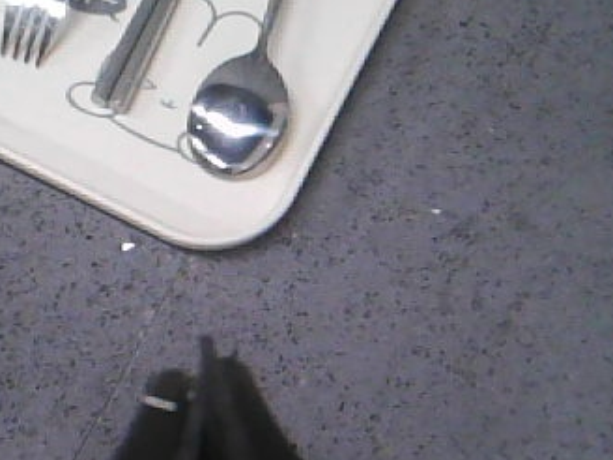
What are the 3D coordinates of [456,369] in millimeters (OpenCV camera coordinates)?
(50, 46, 321)

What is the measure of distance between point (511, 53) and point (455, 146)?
51mm

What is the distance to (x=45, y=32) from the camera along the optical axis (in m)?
0.347

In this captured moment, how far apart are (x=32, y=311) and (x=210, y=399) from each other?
8.56 inches

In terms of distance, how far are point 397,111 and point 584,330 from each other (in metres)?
0.102

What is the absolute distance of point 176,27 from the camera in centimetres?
36.0

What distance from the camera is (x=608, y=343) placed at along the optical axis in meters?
0.333

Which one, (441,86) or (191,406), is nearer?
(191,406)

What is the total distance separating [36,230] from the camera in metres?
0.317

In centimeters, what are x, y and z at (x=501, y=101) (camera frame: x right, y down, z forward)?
(7.5, -5.0, 36.9)

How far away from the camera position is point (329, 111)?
342mm

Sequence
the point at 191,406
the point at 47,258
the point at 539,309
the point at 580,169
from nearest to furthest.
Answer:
the point at 191,406 → the point at 47,258 → the point at 539,309 → the point at 580,169

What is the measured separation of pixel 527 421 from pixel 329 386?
2.56 inches

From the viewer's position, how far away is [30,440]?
0.289 meters

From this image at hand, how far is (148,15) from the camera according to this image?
35.8cm

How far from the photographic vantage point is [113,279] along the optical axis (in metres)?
0.315

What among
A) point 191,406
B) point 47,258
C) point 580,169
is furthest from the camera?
point 580,169

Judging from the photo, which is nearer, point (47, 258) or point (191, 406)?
point (191, 406)

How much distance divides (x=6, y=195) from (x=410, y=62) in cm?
16.5

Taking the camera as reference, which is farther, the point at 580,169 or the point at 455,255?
the point at 580,169

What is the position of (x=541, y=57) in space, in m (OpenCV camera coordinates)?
(0.092, -0.069, 0.380)

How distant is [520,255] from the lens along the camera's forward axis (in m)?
0.342

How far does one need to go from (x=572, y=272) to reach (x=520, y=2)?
0.118 m
